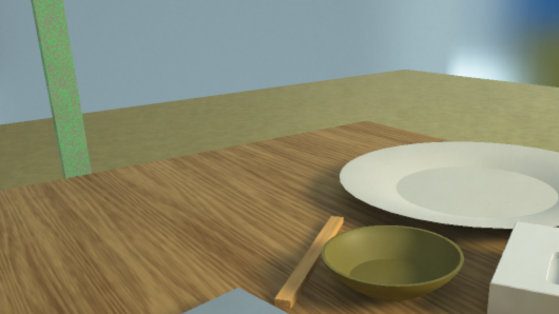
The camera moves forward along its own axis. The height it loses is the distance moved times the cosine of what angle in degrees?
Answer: 74 deg
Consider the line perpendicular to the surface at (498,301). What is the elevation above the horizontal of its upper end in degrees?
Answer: 0 deg
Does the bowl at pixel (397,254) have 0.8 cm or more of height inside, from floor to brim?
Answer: Yes
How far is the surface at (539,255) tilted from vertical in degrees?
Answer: 90 deg
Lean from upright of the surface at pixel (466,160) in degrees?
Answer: 71 deg
